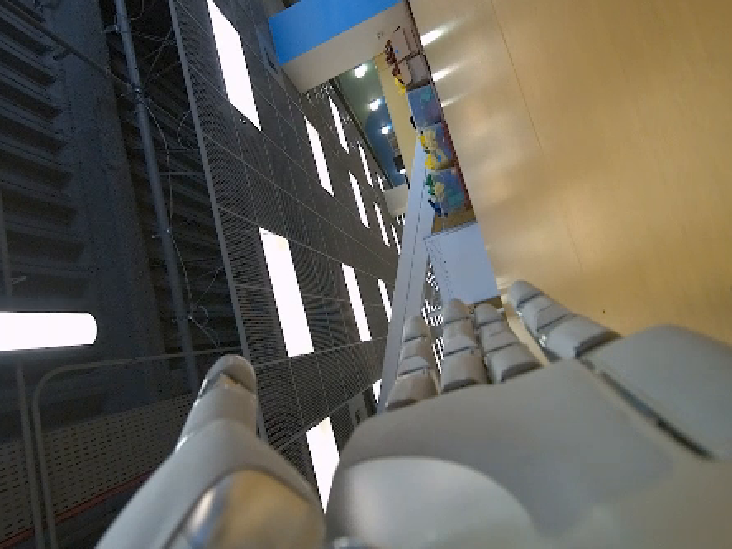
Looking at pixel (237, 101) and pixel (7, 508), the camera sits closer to pixel (7, 508).
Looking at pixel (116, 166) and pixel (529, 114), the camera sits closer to pixel (529, 114).
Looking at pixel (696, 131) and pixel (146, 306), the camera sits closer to pixel (696, 131).
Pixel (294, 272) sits 355 centimetres from the camera.
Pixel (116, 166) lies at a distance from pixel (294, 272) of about 160 centimetres.
